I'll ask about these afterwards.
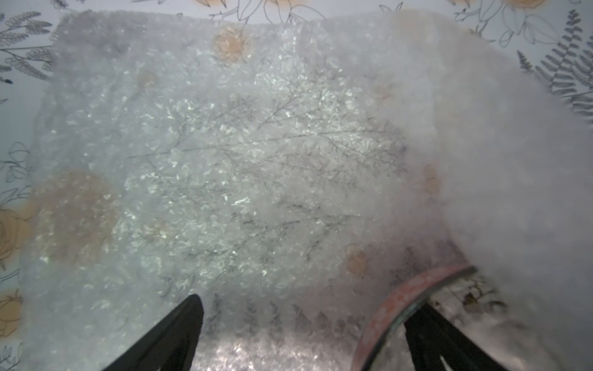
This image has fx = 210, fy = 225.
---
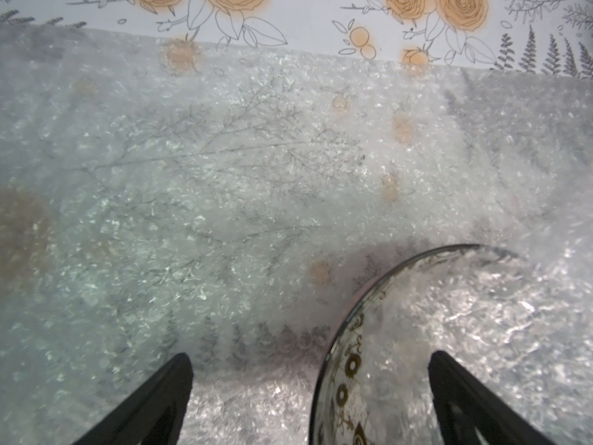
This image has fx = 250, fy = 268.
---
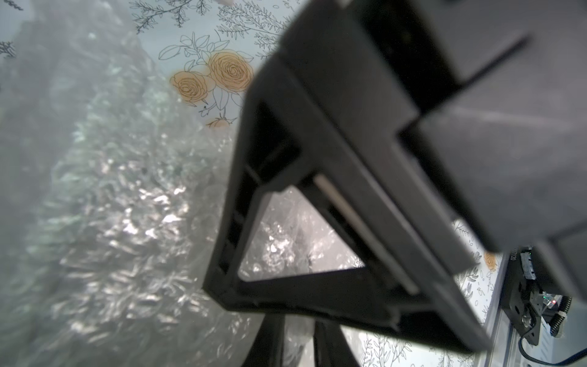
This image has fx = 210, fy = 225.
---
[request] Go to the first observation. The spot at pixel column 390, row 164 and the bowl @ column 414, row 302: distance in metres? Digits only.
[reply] 0.066
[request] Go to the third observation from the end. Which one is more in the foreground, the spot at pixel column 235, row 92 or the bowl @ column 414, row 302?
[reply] bowl @ column 414, row 302
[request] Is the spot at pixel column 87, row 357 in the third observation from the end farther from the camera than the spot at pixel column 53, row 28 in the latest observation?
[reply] no
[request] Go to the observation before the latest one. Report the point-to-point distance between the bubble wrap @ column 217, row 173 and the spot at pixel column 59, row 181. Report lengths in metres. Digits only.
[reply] 0.073
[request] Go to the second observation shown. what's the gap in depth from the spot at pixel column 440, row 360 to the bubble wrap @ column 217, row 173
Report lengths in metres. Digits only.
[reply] 0.053
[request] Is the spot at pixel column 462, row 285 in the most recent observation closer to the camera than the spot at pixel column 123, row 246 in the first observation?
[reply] no
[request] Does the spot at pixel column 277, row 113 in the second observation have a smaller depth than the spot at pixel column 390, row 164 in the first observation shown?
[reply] no
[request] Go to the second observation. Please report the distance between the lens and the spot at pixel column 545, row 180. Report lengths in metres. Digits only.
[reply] 0.163
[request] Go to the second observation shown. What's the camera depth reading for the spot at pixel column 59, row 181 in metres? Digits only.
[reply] 0.126
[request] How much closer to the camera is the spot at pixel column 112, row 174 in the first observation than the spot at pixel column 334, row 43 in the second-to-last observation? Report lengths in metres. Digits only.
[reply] 0.038
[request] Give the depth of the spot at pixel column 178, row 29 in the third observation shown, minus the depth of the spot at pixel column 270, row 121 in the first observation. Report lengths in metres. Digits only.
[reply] 0.057
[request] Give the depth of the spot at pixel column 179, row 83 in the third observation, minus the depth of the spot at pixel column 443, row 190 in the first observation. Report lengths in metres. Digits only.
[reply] 0.040
